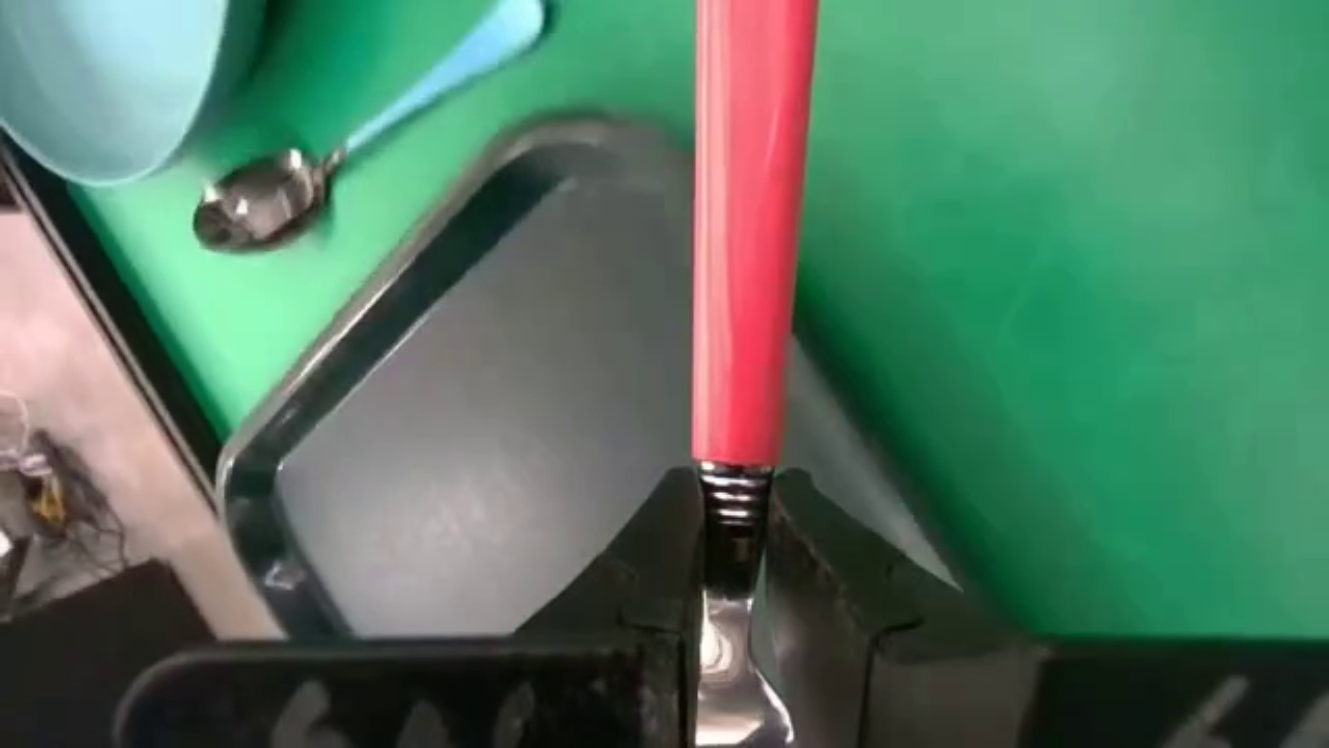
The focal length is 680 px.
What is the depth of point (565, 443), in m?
0.279
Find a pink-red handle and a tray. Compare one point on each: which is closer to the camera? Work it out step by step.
Pink-red handle: at (754, 32), depth ≈ 7.6 cm
Tray: at (464, 439), depth ≈ 30.3 cm
Compare the depths: 7.6 < 30.3
Closer to the camera: pink-red handle
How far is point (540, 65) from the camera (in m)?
0.244
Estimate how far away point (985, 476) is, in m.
0.214
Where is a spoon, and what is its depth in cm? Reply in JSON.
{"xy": [260, 206], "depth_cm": 30.4}
